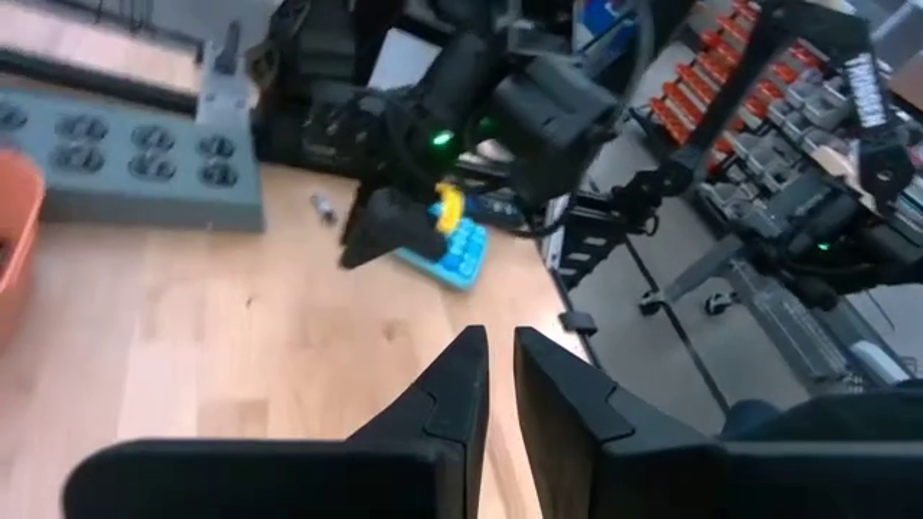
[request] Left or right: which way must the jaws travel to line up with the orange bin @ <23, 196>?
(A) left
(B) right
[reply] A
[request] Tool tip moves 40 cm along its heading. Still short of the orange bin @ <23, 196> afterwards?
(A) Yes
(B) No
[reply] B
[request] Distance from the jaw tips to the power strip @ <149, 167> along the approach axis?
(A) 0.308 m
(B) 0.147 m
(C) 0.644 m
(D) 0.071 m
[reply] A
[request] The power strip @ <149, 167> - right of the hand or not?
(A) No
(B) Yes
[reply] A
